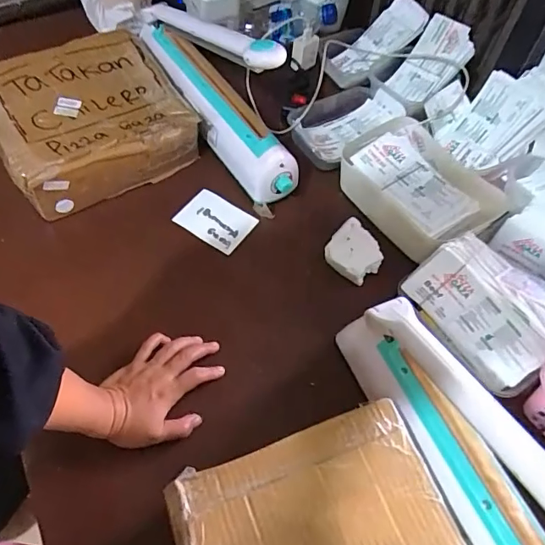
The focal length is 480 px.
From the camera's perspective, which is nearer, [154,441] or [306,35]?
[154,441]

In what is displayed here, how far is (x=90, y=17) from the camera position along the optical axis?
829 mm

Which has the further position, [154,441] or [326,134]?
[326,134]

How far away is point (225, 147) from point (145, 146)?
0.393 feet

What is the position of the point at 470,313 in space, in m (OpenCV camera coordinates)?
(0.224, 0.046, 0.562)

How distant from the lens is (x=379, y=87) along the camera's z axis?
2.547 feet

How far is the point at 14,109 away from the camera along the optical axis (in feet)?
2.082

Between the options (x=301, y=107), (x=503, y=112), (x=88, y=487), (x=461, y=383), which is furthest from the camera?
(x=301, y=107)

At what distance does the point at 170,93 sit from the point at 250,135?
152 mm

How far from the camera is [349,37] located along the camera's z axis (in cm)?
84.8

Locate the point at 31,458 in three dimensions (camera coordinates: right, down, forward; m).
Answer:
(-0.254, 0.195, 0.494)

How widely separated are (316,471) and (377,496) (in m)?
0.057

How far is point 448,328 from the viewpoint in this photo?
584 mm

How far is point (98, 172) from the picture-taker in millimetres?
638

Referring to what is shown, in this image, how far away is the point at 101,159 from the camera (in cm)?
61.7

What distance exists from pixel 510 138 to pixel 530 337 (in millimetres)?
299

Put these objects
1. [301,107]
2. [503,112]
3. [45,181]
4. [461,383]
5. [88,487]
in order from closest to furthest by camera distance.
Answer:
[461,383] → [88,487] → [45,181] → [503,112] → [301,107]

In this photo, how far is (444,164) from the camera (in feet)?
2.323

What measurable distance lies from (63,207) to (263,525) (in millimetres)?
478

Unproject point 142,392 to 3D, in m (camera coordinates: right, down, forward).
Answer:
(-0.141, 0.129, 0.514)

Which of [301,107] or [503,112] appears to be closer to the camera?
[503,112]

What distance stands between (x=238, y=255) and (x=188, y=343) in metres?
0.145

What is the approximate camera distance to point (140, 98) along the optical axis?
69.8cm
